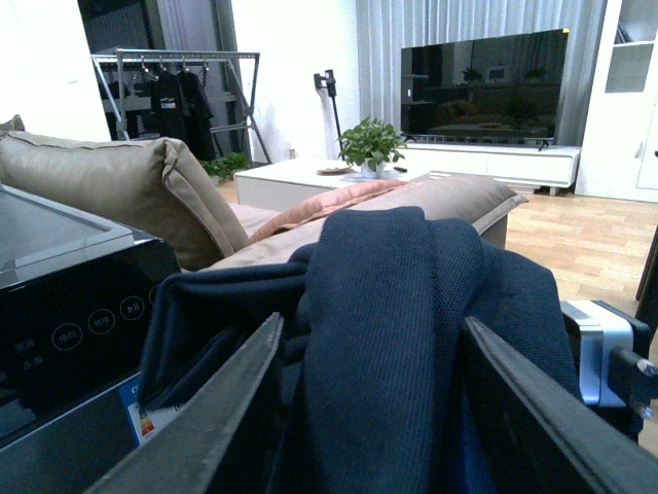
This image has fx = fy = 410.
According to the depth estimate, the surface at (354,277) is 4.0 inches from the camera.
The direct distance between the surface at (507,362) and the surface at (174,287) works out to 3.6 inches.
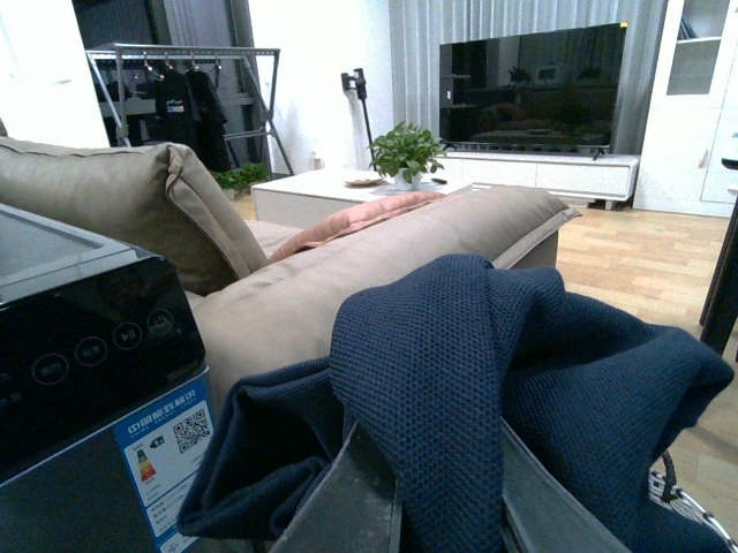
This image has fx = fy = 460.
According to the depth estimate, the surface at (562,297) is 3.8 inches from the camera.
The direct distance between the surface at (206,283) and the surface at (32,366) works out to 19.1 inches.
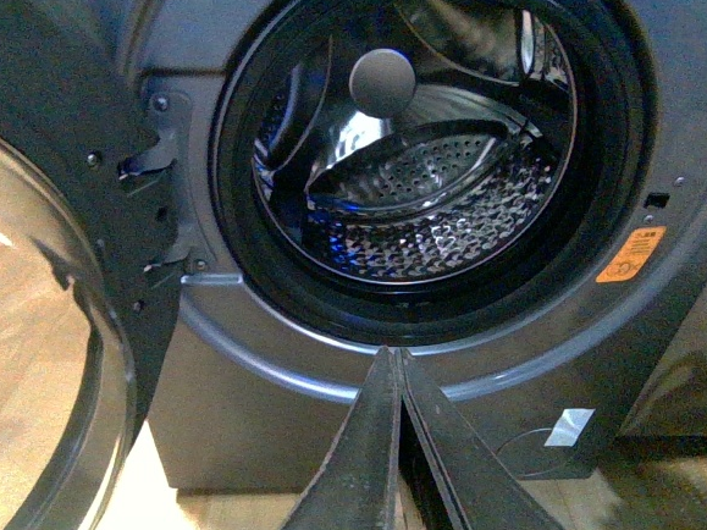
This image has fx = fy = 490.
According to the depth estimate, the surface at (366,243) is 33.8 inches from the camera.
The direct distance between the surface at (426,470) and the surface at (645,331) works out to 21.1 inches.
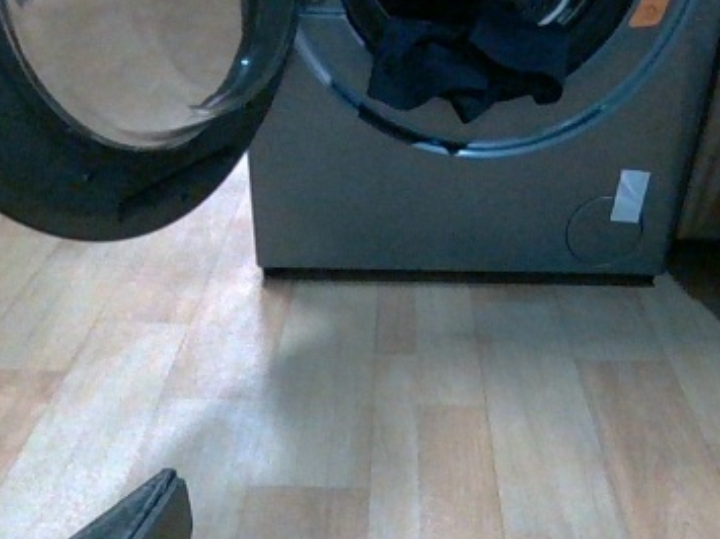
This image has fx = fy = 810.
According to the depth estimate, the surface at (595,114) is 42.1 inches from the camera.
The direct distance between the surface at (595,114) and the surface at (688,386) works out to 14.8 inches.
